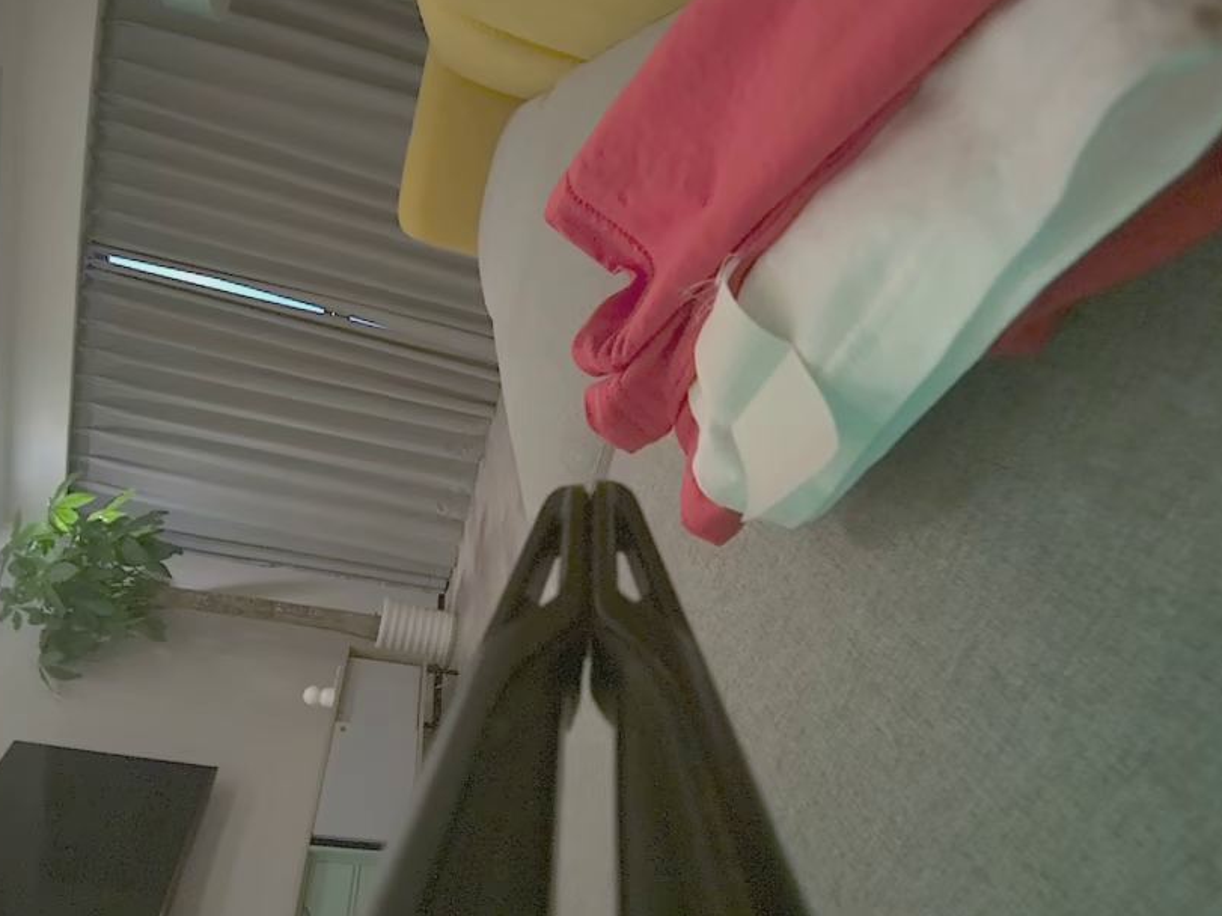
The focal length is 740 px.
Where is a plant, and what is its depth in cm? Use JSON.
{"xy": [82, 571], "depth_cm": 301.9}
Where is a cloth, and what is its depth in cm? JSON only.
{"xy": [1087, 92], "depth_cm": 9.8}
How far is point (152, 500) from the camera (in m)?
3.87
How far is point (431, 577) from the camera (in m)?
4.27
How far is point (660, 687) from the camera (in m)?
0.07
